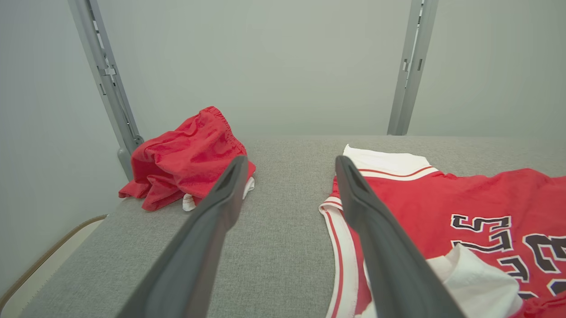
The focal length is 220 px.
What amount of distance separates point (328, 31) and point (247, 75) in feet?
0.94

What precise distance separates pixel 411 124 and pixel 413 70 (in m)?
0.18

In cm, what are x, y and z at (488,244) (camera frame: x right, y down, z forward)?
(22.5, 9.4, 23.8)

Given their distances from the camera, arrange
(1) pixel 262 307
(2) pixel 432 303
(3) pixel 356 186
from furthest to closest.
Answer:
(1) pixel 262 307, (3) pixel 356 186, (2) pixel 432 303

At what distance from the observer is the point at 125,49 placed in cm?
69.6

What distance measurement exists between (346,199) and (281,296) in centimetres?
16.7

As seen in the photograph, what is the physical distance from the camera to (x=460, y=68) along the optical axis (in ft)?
2.21

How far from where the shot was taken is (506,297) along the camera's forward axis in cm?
15.0

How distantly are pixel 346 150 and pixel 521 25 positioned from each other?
72.7 centimetres

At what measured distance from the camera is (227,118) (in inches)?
31.52

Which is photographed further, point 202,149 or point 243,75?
point 243,75

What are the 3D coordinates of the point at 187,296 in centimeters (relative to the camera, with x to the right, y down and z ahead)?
(-2.5, 3.6, 5.8)

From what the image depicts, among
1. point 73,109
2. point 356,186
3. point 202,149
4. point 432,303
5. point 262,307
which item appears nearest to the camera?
point 432,303

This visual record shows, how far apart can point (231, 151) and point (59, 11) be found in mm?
604

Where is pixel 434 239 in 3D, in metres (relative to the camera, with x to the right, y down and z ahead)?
(0.168, 0.089, 0.244)

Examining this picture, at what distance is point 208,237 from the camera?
2.81 inches

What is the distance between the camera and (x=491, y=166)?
1.195 feet

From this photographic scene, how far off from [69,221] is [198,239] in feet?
2.38

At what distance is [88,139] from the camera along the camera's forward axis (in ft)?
1.97

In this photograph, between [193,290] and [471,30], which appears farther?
[471,30]

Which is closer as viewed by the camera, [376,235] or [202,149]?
[376,235]

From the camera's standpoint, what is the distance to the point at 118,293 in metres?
0.22

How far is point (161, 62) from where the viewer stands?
28.10 inches
